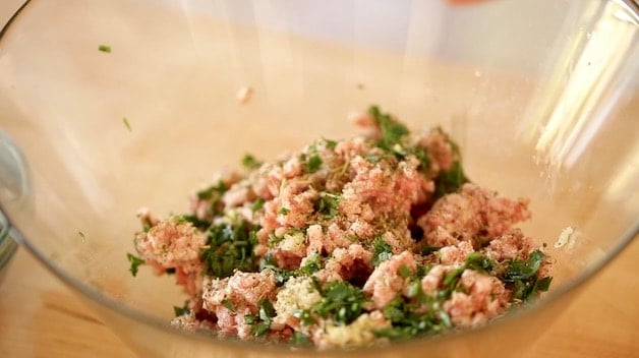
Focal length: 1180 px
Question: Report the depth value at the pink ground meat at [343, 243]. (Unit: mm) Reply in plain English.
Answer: The camera is 393 millimeters from the pink ground meat at [343, 243].

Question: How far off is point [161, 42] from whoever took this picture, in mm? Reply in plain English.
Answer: That's 491 millimeters.

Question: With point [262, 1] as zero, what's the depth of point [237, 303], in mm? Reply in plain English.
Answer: -110 millimeters.

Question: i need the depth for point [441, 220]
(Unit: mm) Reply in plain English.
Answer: The camera is 418 millimeters from point [441, 220].

